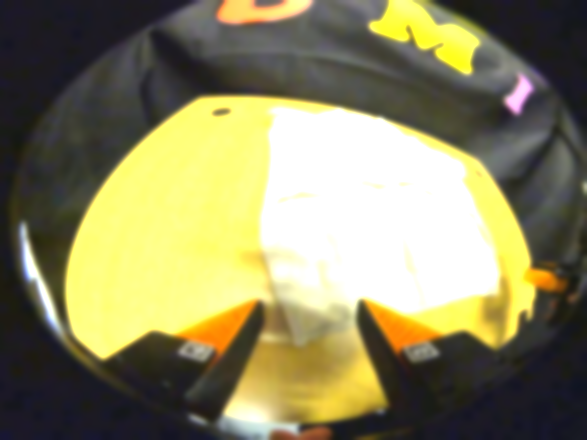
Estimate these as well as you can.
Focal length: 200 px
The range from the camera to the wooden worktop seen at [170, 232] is 203 mm.
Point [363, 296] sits 171 mm from the camera.
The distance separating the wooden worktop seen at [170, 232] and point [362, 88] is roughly 604 mm.
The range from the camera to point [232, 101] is 433 mm.
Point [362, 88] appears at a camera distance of 421 mm.
